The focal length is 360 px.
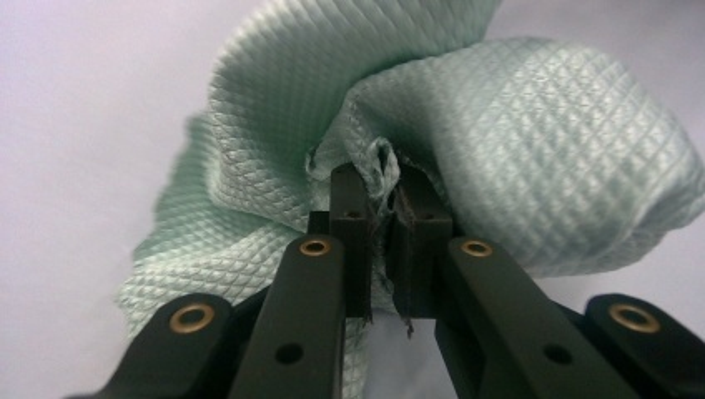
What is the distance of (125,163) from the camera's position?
0.428ft

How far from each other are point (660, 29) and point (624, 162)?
16.8 centimetres

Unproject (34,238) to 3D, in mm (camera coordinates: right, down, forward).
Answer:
(-104, 13, 117)

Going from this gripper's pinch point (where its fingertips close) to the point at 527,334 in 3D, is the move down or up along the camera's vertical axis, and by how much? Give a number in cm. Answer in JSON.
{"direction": "down", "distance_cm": 1.8}

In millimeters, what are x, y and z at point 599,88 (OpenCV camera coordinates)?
(53, -24, 77)

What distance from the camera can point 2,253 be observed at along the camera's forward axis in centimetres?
11.3

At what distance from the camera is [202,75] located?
15.1 cm

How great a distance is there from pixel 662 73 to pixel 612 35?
0.029 metres

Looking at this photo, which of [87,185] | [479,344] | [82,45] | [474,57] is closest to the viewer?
[479,344]

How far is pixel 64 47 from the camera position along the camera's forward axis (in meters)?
0.153

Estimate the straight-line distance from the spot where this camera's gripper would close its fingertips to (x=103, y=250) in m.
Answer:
0.092

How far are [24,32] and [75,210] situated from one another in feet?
0.317

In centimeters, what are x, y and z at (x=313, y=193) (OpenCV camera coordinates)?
(-1.3, -0.2, 11.5)

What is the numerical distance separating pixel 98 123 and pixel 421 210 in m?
0.129

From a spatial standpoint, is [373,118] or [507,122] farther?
[373,118]

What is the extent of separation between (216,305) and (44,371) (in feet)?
0.266

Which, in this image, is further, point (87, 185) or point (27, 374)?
point (87, 185)

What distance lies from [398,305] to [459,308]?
0.072 ft

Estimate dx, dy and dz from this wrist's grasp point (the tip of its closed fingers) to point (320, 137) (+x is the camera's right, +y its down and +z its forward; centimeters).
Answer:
(-2.0, -2.2, 0.3)

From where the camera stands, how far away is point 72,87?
0.471 feet

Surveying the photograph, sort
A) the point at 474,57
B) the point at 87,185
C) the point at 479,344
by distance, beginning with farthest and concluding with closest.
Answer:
the point at 87,185 > the point at 474,57 > the point at 479,344

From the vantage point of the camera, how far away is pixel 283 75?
0.314 feet

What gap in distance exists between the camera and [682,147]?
0.235ft

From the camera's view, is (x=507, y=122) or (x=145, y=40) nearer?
(x=507, y=122)

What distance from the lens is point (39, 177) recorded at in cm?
12.6

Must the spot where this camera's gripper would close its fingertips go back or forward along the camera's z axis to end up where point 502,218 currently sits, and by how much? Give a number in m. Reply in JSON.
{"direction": "back", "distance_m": 0.031}

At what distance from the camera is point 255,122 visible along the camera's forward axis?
10.1 cm
